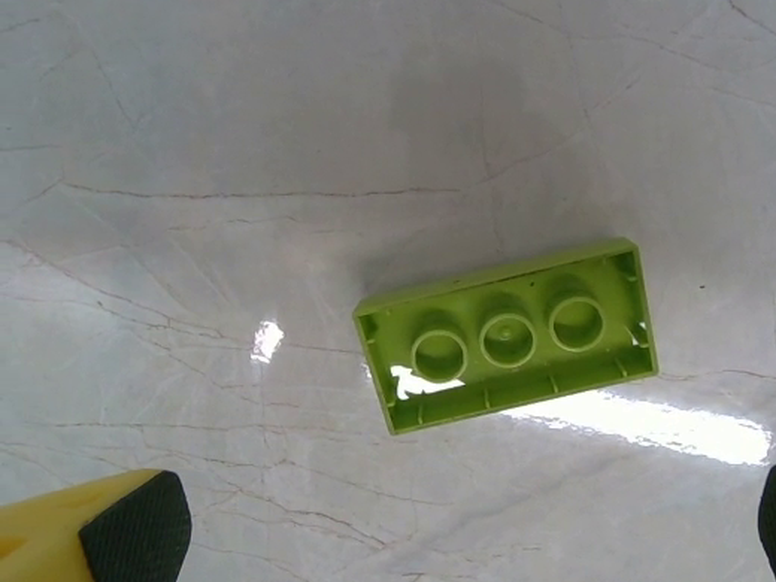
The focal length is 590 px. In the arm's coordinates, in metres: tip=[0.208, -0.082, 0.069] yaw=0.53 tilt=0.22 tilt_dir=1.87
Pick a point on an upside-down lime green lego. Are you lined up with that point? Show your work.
Upside-down lime green lego: at (508, 338)
Where the gripper would land: (462, 380)
Error right in the picture ≈ 0.011 m
Error up in the picture ≈ 0.010 m
Picture right, in the arm's axes = (cos(yaw), sin(yaw)) = (cos(0.53), sin(0.53)) = (0.863, 0.506)
Picture up, in the arm's axes = (-sin(yaw), cos(yaw)) = (-0.506, 0.863)
Move = error right × picture right + error up × picture up = 0.011 × (0.863, 0.506) + 0.010 × (-0.506, 0.863) = (0.004, 0.014) m
New position = tip + move = (0.208, -0.082) + (0.004, 0.014) = (0.212, -0.068) m
Length of the move = √(0.004² + 0.014²) = 0.015 m
Lined up (within 0.02 m)? 0.015 < 0.02, so yes
